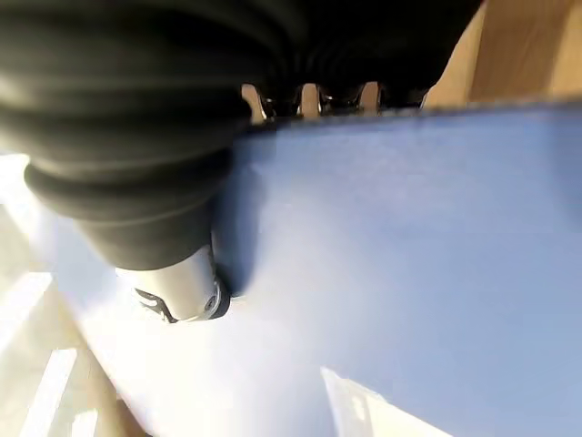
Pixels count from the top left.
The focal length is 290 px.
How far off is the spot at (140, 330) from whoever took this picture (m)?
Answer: 0.214
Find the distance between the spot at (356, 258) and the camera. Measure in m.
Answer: 0.085
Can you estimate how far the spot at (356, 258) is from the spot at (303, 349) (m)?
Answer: 0.108
